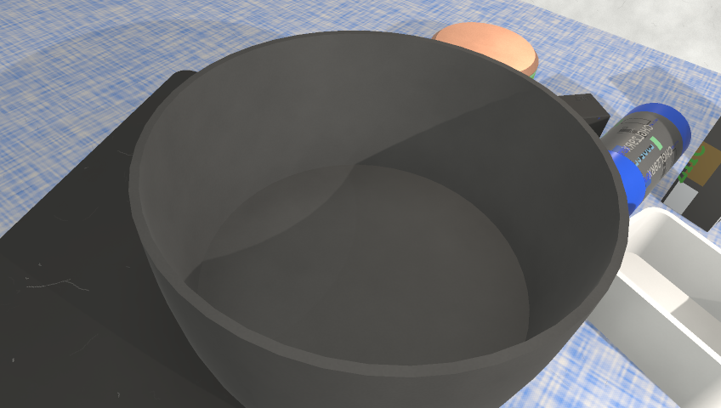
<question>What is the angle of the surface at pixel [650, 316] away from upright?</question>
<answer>~0 deg</answer>
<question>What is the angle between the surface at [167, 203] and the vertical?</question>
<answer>~4 deg</answer>
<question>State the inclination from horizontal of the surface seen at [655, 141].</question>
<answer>~20 deg</answer>
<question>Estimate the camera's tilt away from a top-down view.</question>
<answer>~44 deg</answer>
